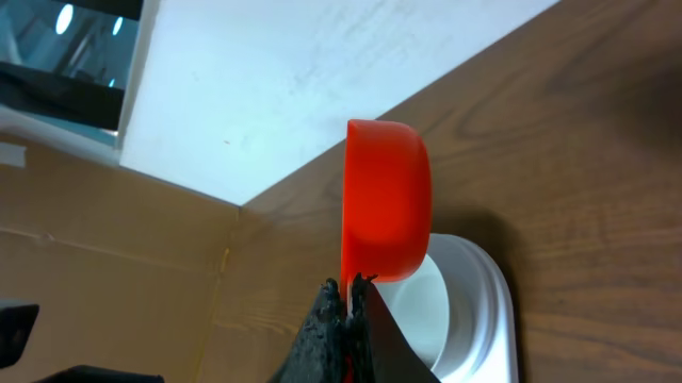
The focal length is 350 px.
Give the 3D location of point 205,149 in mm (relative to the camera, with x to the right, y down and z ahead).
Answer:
(-297, -90, 772)

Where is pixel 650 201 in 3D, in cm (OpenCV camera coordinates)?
(21.9, 0.9, 24.0)

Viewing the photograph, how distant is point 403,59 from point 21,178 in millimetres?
895

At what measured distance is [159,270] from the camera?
900 millimetres

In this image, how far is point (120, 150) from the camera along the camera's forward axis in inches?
33.29

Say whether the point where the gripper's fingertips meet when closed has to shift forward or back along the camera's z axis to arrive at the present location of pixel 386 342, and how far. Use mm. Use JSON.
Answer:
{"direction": "back", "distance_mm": 30}

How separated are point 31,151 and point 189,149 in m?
0.390

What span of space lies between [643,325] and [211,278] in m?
0.946

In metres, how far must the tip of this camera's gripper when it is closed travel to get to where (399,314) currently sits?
0.268

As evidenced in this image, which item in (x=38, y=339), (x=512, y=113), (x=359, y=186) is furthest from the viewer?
(x=38, y=339)

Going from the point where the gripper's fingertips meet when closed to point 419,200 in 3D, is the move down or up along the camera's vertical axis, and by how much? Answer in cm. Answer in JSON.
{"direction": "up", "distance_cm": 3.2}

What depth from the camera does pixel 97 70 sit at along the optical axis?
0.757 metres

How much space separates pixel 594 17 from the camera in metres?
0.323

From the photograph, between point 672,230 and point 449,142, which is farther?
point 449,142

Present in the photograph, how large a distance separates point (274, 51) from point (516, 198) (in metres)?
0.356

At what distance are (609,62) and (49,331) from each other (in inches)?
41.71

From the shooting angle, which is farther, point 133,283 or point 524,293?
point 133,283

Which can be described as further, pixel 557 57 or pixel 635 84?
pixel 557 57

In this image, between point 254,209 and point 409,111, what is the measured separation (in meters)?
0.585

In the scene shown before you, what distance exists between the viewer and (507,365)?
0.852 ft

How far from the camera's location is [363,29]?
0.420m

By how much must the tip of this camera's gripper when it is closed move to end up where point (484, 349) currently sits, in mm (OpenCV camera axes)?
(115, 90, 173)

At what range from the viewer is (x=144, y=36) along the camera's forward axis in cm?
49.2

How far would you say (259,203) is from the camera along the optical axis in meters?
0.938

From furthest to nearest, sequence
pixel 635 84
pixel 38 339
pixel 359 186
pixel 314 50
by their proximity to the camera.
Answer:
1. pixel 38 339
2. pixel 314 50
3. pixel 635 84
4. pixel 359 186

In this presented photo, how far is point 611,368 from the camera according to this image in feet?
0.743

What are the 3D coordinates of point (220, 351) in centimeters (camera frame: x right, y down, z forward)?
(-27.2, 37.6, 79.5)
